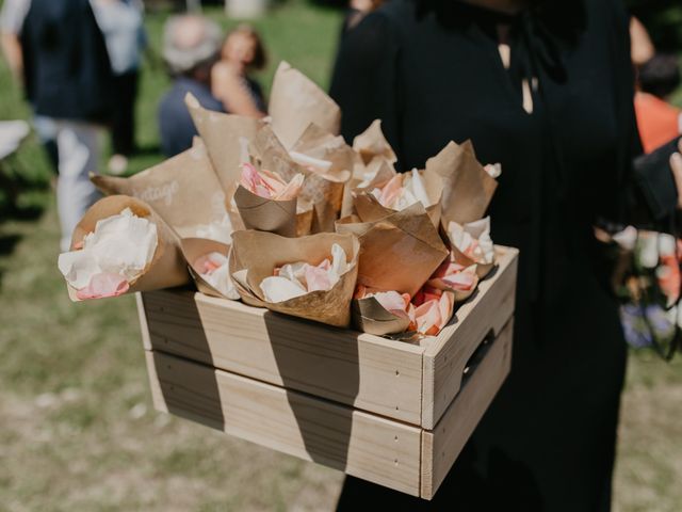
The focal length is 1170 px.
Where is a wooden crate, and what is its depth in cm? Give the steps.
Pixel: (334, 382)
Endpoints: (148, 366), (493, 392)
Apparent size = sqrt((493 - 148)^2 + (392 - 366)^2) = 346 px
Actual size ≈ 35.5 cm
Depth = focal length * actual size / apparent size = 1170 * 35.5 / 346 = 120.0 cm
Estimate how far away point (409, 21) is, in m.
1.440
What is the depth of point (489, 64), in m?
1.446
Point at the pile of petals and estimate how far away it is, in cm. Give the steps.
Pixel: (110, 256)
Endpoints: (71, 286), (152, 223)
Apparent size = sqrt((152 - 71)^2 + (286 - 223)^2) = 103 px
Actual size ≈ 9.7 cm
Depth = focal length * actual size / apparent size = 1170 * 9.7 / 103 = 110.2 cm
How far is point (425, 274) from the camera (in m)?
1.163
